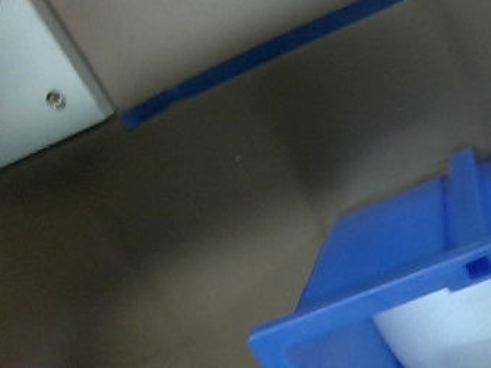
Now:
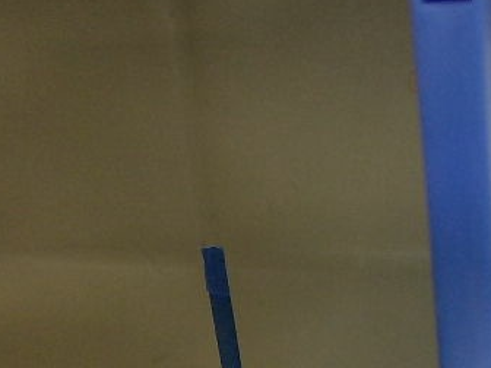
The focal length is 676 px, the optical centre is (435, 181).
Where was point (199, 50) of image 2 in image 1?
[196, 340]
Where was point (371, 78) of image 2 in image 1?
hidden
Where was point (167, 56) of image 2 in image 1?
[179, 349]
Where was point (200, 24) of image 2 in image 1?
[191, 327]
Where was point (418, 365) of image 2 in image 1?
out of view
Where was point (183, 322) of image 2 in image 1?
out of view
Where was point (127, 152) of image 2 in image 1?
out of view
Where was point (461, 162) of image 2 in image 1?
out of view
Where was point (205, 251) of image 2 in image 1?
out of view
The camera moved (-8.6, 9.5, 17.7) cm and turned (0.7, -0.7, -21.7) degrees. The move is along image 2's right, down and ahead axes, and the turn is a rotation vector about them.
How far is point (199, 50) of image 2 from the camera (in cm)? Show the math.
Match in image 1: (196, 340)
Lens distortion: small
With the camera's turn undone = (196, 340) rotated by (-0.7, 0.7, 21.7) degrees = (161, 250)
Shift in y = 250 − 50 = 200 px
Pixels from centre = 250 − 181 = 69 px
Depth = (focal length × move down − pixels from centre × move ahead) / shift = (676 × 9.5 − 69 × 17.7) / 200 = (6422 − 1221.3) / 200 = 5200.7 / 200 = 26.0 cm
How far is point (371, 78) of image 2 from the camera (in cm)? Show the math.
Match in image 1: hidden, so can't triangulate
Estimated depth ≈ 25.2 cm
